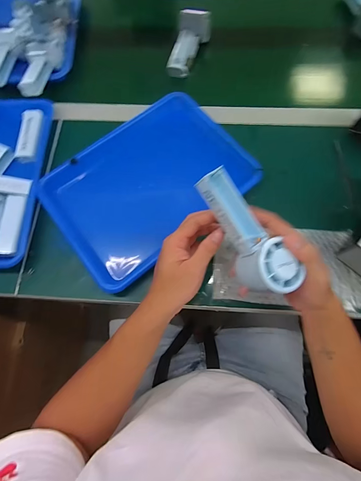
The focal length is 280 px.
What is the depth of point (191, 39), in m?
0.57
